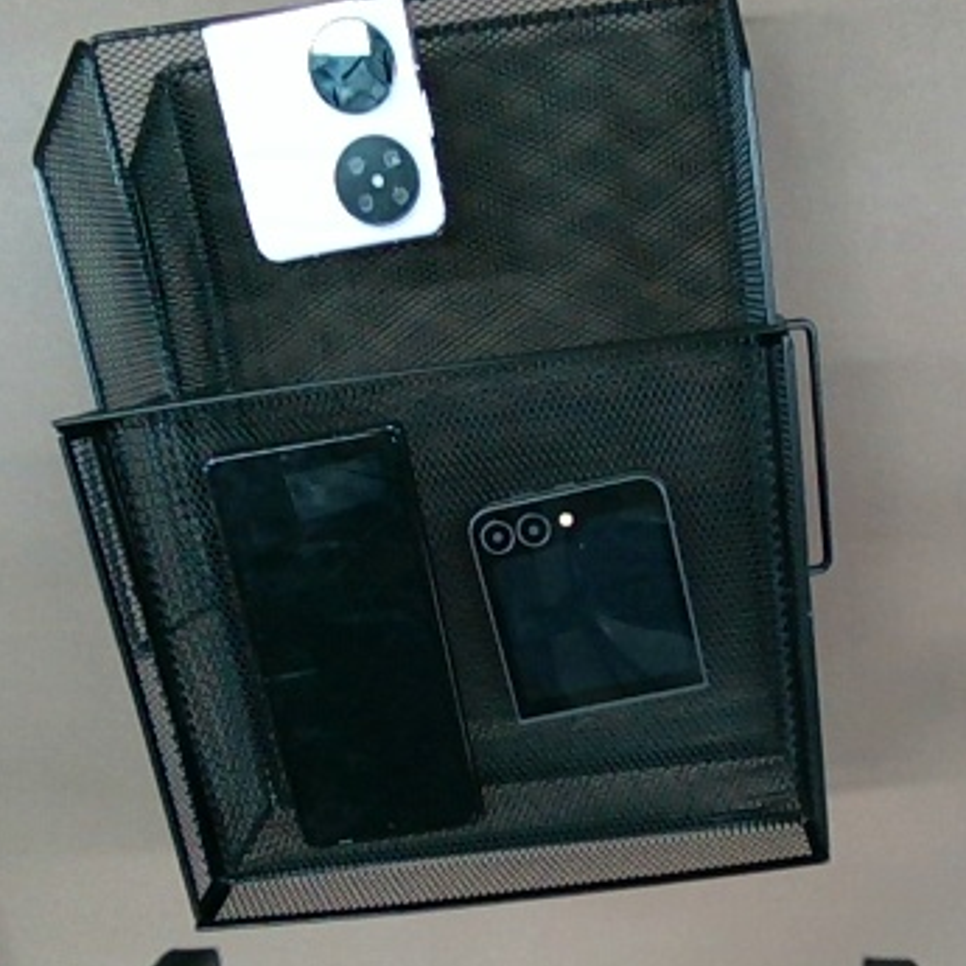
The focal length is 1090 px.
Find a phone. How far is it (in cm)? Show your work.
Pixel: (320, 516)
Edges: (256, 658), (439, 620)
Apparent span = sqrt((439 - 256)**2 + (658 - 620)**2) = 187 px
True span ~ 7.2 cm
Distance from the camera = focal length * true span / apparent span = 1090 * 7.2 / 187 = 42.0 cm
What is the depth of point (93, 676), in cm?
54.7
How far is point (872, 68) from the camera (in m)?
0.47
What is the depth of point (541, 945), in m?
0.59
